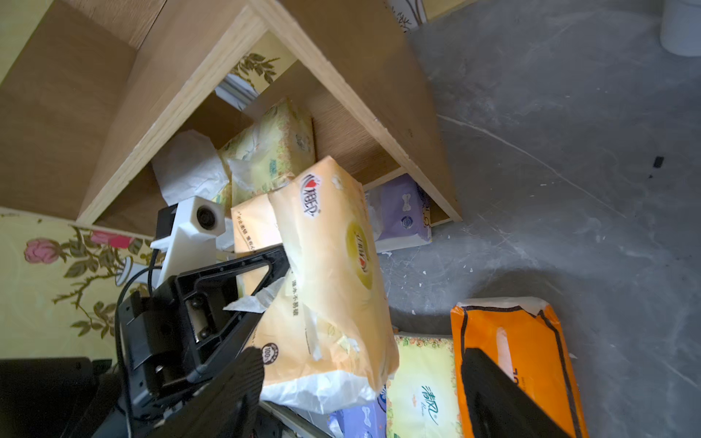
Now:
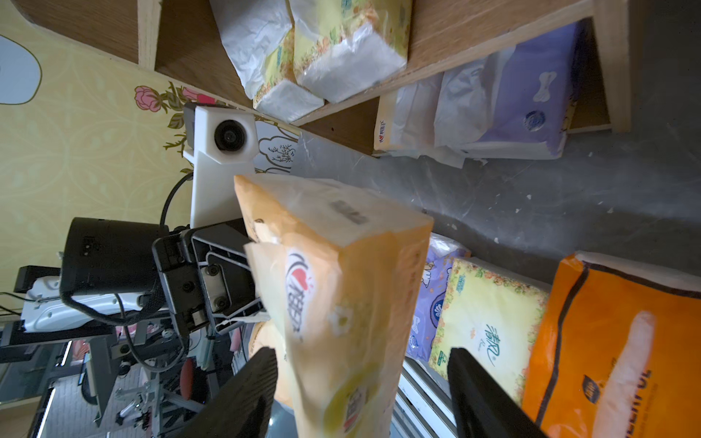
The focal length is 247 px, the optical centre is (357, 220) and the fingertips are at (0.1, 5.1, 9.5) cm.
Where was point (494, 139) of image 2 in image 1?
[387, 237]
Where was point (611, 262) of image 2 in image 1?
[475, 302]
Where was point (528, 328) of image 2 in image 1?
[449, 375]
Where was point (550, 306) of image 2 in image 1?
[455, 349]
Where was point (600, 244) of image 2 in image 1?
[472, 294]
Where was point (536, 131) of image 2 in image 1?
[410, 228]
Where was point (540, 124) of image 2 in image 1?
[411, 223]
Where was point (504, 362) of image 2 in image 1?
[443, 416]
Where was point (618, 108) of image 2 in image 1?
[448, 209]
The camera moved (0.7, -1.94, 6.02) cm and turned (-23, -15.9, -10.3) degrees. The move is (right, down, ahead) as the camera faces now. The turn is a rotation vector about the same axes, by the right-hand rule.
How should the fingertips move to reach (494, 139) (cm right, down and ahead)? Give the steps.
Match in image 1: (387, 237)
Lens distortion: small
Corrected for the turn = (387, 237) rotated by (23, 15.9, 10.3) degrees = (471, 145)
Shift in x = 471 - 494 = -23 px
Pixels from centre = 471 - 357 = 114 px
Depth = (focal length · move right - pixels from centre · move ahead) / shift = (247 · 0.7 - 114 · 6.02) / (-23) = (172.9 - 686.28) / (-23) = -513.38 / (-23) = 22.3 cm
Right of the camera ≈ 12.3 cm
Down from the camera ≈ -6.8 cm
Offset = (right, down, depth) - fingertips = (12.3, -6.8, 22.3) - (0.1, 5.1, 9.5) = (12.2, -11.9, 12.8) cm
Would the fingertips close on that exact spot? no
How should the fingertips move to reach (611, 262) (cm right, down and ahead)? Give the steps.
Match in image 1: (475, 302)
Lens distortion: small
Corrected for the turn = (475, 302) rotated by (23, 15.9, 10.3) degrees = (551, 233)
Shift in x = 551 - 611 = -60 px
Pixels from centre = 551 - 357 = 194 px
Depth = (focal length · move right - pixels from centre · move ahead) / shift = (247 · 0.7 - 194 · 6.02) / (-60) = (172.9 - 1167.88) / (-60) = -994.98 / (-60) = 16.6 cm
Right of the camera = (x - centre x) · depth / focal length = (611 - 357) · 16.6 / 247 = 17.1 cm
Down from the camera = (y - centre y) · depth / focal length = (262 - 220) · 16.6 / 247 = 2.8 cm
Offset = (right, down, depth) - fingertips = (17.1, 2.8, 16.6) - (0.1, 5.1, 9.5) = (17.0, -2.3, 7.1) cm
Would the fingertips close on that exact spot? no
